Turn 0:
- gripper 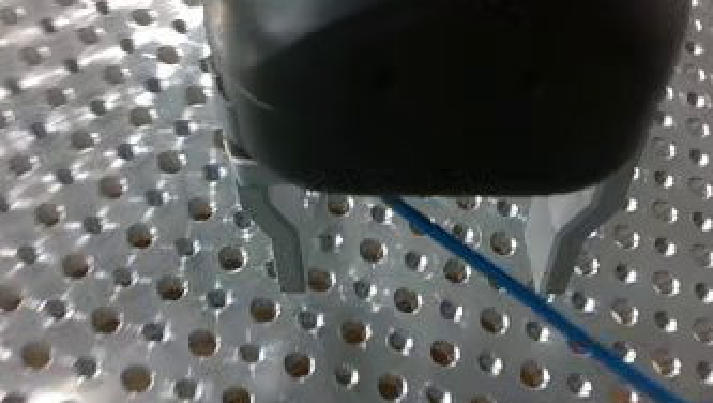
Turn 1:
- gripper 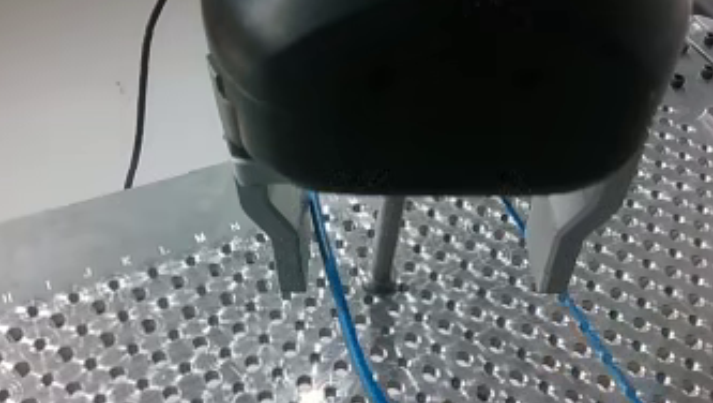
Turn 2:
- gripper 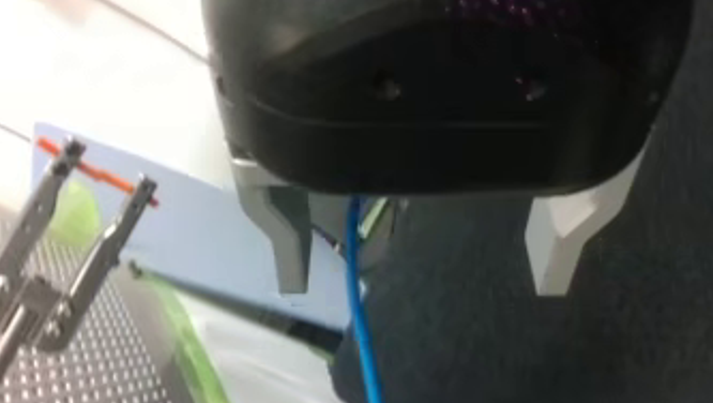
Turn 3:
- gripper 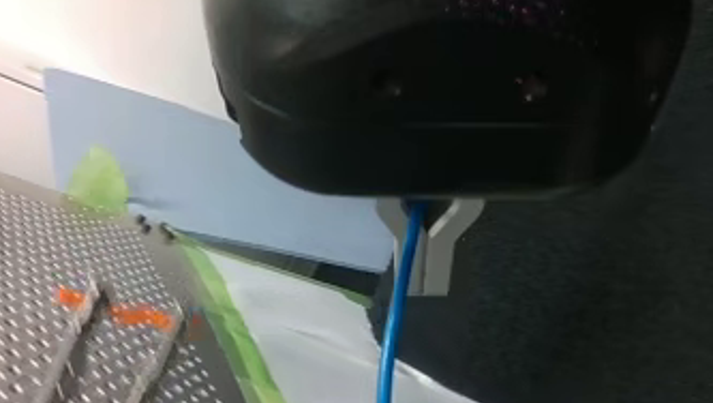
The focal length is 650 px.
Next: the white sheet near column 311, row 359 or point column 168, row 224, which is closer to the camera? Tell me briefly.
It looks like the white sheet near column 311, row 359 is nearer.

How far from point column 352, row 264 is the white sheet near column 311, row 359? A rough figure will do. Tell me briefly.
Somewhere around 35 centimeters.

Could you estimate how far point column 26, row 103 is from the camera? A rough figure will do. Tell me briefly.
Maybe 116 centimeters.

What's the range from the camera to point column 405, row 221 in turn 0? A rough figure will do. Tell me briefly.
About 22 centimeters.

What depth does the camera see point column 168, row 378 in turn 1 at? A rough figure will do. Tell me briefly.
Roughly 31 centimeters from the viewpoint.

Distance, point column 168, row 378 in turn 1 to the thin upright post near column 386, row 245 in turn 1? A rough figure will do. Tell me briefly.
Somewhere around 12 centimeters.

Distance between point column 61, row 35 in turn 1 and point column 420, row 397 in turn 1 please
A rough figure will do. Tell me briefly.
Approximately 142 centimeters.

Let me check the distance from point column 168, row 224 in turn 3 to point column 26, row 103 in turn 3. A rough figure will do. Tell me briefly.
Estimated: 48 centimeters.

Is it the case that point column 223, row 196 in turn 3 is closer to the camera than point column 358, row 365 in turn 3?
No

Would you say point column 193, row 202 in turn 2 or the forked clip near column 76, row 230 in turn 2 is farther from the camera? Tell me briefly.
The farther one is point column 193, row 202 in turn 2.

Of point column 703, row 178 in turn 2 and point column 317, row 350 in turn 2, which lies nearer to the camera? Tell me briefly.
Point column 703, row 178 in turn 2, I think.

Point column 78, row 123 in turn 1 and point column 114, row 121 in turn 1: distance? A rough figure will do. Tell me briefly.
Approximately 7 centimeters.

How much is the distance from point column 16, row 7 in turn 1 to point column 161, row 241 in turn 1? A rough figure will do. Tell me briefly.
About 142 centimeters, straight-line.

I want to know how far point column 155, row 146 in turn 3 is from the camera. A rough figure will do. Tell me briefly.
I'd say 110 centimeters.

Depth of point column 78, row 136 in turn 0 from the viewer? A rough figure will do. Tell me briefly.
Close to 22 centimeters.

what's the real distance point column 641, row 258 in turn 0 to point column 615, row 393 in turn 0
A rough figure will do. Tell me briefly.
About 5 centimeters apart.

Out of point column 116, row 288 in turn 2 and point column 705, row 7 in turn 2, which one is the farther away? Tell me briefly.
That would be point column 705, row 7 in turn 2.

